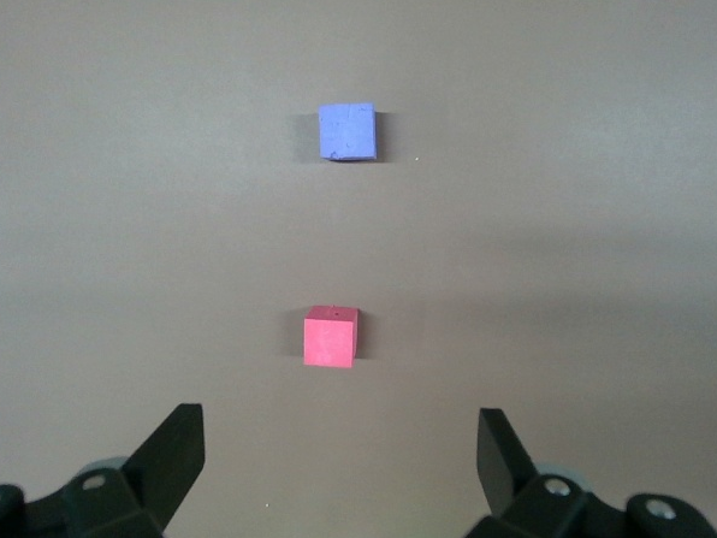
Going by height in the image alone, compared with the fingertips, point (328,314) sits higher.
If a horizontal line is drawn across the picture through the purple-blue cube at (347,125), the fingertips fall below it.
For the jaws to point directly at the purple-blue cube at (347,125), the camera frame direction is up.
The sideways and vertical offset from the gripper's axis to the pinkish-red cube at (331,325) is 1.5 in left and 2.1 in down.
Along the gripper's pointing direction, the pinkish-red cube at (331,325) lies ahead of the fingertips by 15.6 in.
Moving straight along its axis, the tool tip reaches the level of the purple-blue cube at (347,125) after 14.8 in.
